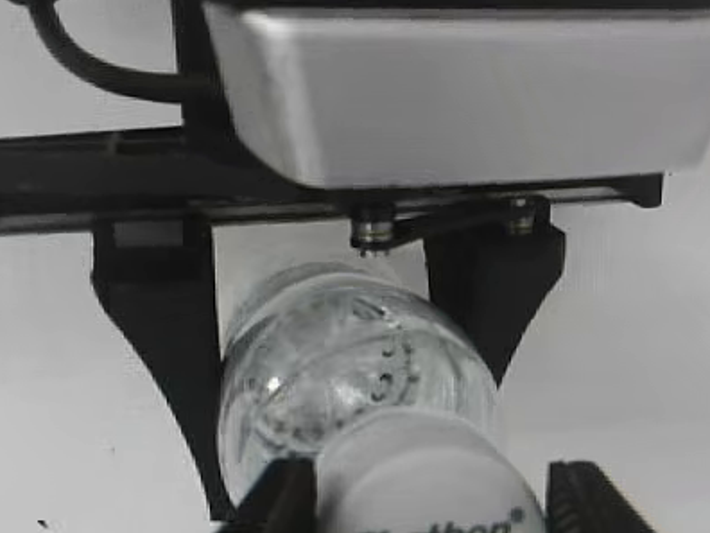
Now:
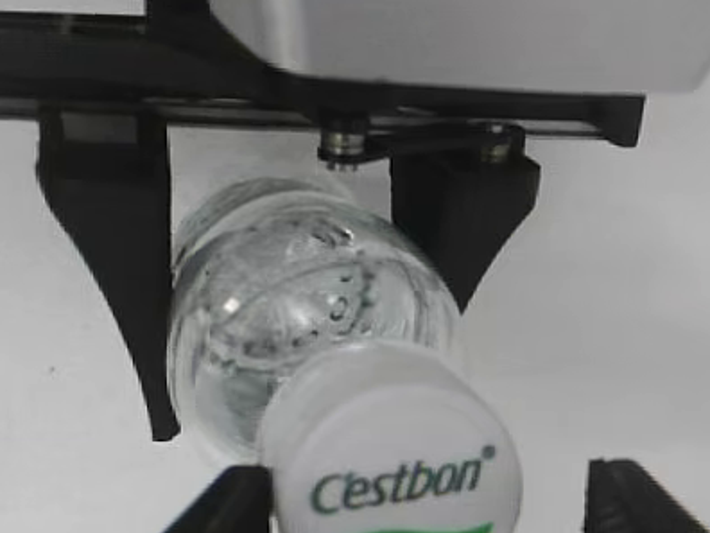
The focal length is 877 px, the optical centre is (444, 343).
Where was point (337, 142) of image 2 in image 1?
[367, 231]
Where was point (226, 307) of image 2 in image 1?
[270, 386]
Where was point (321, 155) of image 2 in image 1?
[353, 243]
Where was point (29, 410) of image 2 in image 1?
[94, 495]
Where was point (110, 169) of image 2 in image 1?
[158, 272]
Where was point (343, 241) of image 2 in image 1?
[380, 317]
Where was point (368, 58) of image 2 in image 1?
[379, 169]
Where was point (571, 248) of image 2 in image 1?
[605, 307]
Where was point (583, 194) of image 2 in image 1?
[614, 254]
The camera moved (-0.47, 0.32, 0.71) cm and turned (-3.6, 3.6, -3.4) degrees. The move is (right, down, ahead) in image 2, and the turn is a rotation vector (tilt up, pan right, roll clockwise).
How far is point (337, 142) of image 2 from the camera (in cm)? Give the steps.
In image 1: (367, 231)
Lens distortion: small
With the camera's turn undone = (367, 231) rotated by (3.6, -3.6, 3.4) degrees = (319, 167)
Parallax in y = 167 − 142 = 25 px
Pixels from centre = 167 − 343 = -176 px
Depth = (focal length × move down − pixels from centre × move ahead) / parallax = (877 × 0.32 − (-176) × 0.71) / 25 = (280.64 − (-124.96)) / 25 = 405.6 / 25 = 16.2 cm
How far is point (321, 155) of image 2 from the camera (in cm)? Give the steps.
In image 1: (353, 243)
Lens distortion: small
With the camera's turn undone = (353, 243) rotated by (3.6, -3.6, 3.4) degrees = (304, 179)
Parallax in y = 179 − 155 = 24 px
Pixels from centre = 179 − 343 = -164 px
Depth = (focal length × move down − pixels from centre × move ahead) / parallax = (877 × 0.32 − (-164) × 0.71) / 24 = (280.64 − (-116.44)) / 24 = 397.08 / 24 = 16.5 cm
